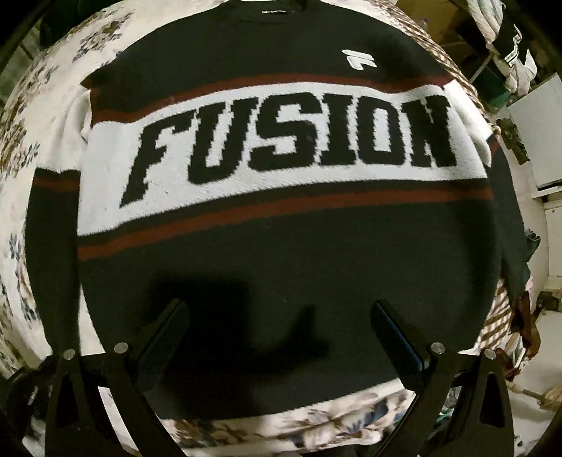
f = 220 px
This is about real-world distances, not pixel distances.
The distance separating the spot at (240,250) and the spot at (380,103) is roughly 222mm.
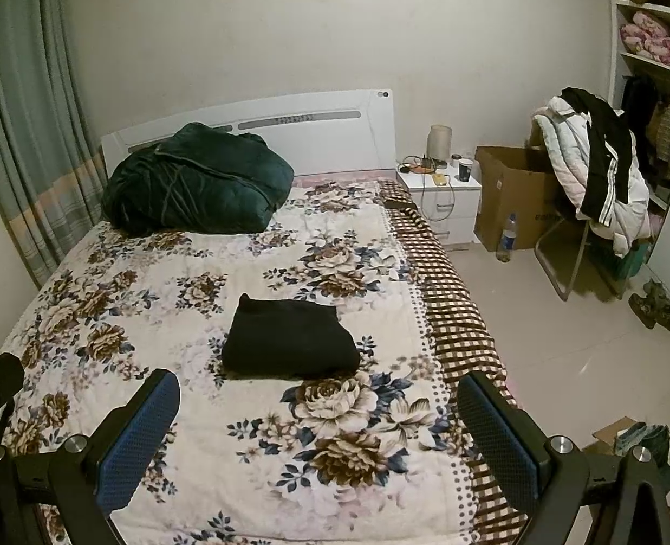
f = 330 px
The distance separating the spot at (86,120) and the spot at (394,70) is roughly 1994mm.
